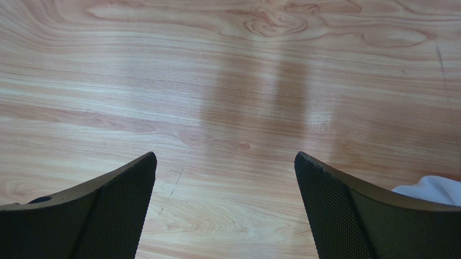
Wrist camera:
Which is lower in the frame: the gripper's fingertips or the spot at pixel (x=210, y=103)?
The gripper's fingertips
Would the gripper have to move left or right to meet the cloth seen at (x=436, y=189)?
Right
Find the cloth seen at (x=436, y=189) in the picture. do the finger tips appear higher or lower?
Higher
